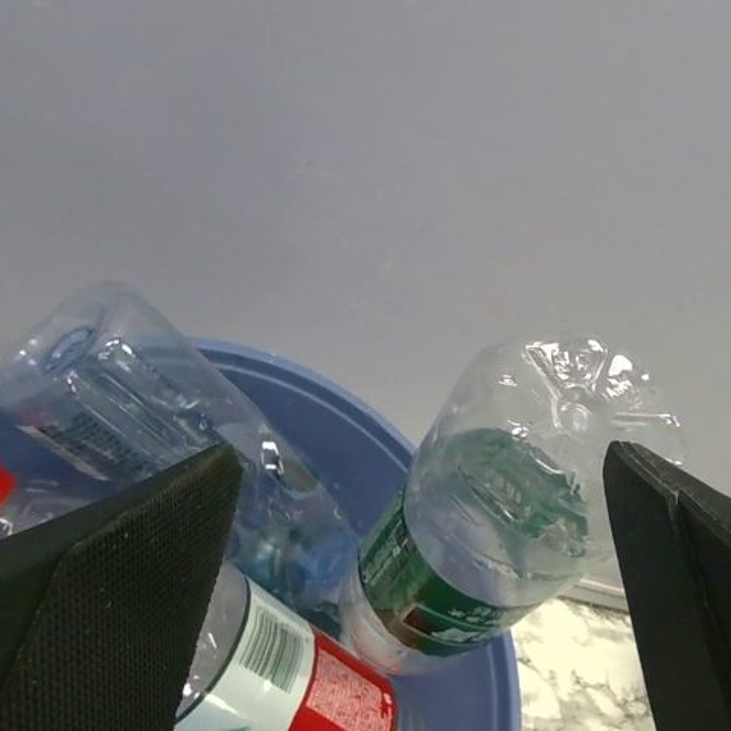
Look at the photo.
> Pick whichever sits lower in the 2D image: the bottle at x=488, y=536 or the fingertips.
The bottle at x=488, y=536
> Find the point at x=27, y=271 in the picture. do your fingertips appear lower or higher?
Lower
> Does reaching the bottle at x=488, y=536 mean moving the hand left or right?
Right
